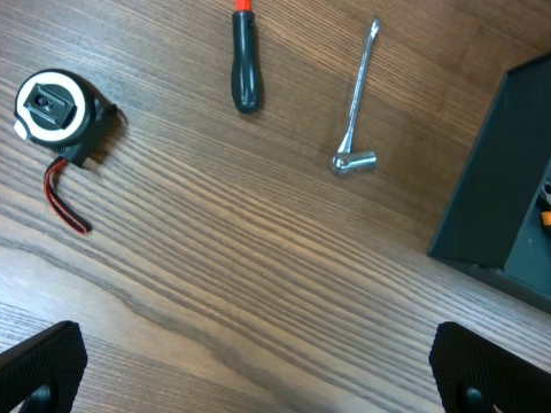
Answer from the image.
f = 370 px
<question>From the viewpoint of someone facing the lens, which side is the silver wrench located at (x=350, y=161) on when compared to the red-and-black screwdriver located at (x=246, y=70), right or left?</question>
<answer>left</answer>
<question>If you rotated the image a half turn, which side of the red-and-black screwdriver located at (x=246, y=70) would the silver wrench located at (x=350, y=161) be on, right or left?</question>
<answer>left</answer>
